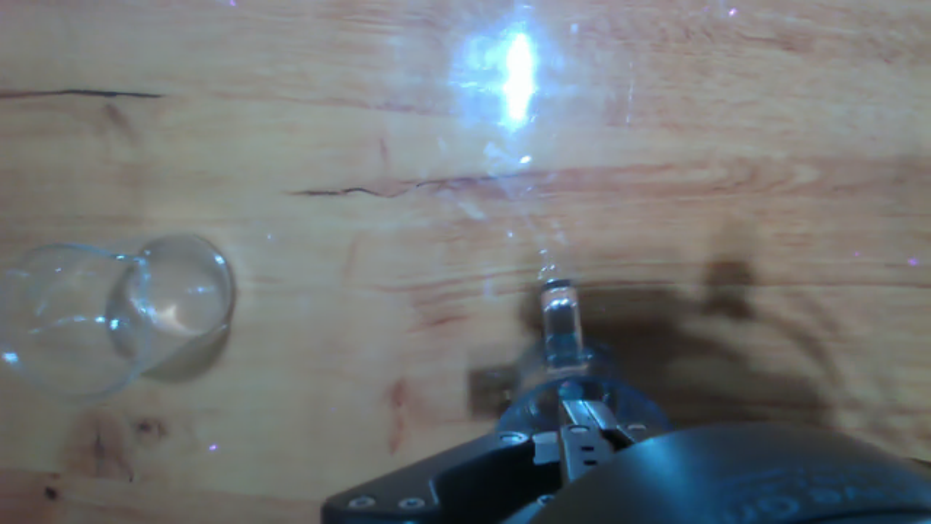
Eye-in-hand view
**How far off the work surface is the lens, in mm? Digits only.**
435

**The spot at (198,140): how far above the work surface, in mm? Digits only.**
0

